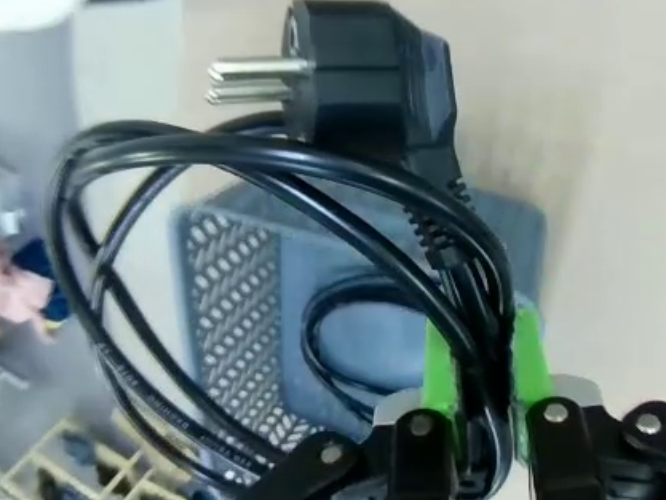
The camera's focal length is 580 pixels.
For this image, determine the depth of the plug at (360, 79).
11.5 cm
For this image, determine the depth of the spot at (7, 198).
202.7 cm
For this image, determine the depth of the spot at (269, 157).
11.6 cm
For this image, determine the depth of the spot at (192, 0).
40.5 cm
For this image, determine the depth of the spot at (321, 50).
11.3 cm
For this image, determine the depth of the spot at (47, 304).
217.8 cm
